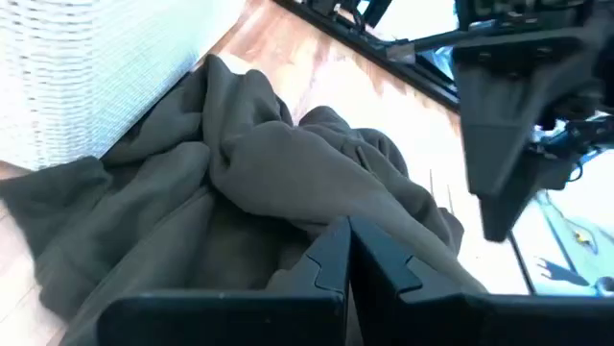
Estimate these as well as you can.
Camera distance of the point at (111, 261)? The depth is 176 millimetres.
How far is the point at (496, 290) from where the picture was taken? 362 millimetres, roughly.
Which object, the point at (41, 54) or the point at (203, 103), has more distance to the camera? The point at (203, 103) is more distant.
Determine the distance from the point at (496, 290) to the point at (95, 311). Estimated: 393 millimetres.
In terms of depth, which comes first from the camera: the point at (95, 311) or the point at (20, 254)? The point at (95, 311) is closer to the camera.
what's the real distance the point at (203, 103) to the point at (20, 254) My estimate is 166 millimetres.
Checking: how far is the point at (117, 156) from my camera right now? The depth is 219 millimetres.
